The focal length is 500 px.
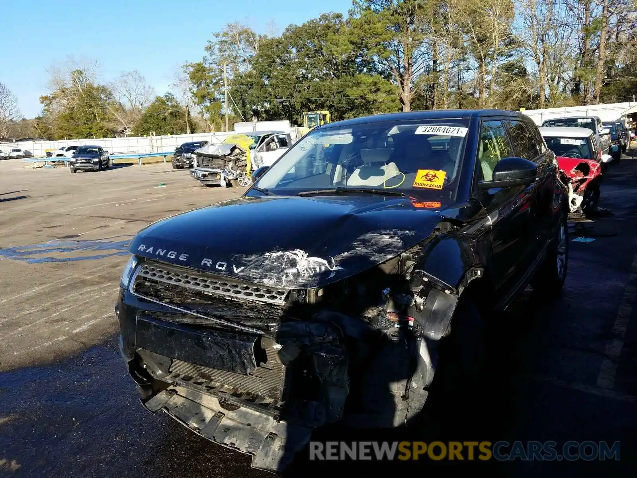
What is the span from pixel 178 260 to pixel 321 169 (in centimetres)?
177

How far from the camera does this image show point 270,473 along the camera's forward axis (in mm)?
2725

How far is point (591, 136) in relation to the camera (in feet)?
36.0

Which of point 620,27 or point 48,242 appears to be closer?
point 48,242

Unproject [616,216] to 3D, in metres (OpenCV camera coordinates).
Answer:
(6.01, -0.45, 10.04)

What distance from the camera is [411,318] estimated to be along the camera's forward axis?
2.36 meters

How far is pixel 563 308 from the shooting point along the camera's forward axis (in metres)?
5.13

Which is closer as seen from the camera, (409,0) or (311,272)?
(311,272)

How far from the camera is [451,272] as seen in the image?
2.62 meters

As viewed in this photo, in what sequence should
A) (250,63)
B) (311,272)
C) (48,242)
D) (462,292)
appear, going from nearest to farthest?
(311,272)
(462,292)
(48,242)
(250,63)

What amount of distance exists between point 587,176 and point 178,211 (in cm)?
918

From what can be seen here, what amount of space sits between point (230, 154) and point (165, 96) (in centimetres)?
5799

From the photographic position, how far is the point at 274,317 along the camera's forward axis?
88.9 inches

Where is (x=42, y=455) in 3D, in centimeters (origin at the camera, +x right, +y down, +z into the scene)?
(-165, 130, 298)

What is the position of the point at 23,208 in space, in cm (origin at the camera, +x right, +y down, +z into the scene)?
(-926, -94, 1565)

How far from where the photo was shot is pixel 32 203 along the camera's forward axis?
17.1 metres

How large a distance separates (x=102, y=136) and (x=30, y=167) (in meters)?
31.8

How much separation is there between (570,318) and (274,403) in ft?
12.1

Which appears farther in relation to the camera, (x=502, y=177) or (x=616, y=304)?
(x=616, y=304)

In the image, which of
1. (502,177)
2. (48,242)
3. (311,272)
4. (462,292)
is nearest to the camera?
(311,272)

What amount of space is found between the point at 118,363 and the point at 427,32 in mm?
54913

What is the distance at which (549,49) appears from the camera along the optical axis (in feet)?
150

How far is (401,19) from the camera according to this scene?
5231cm
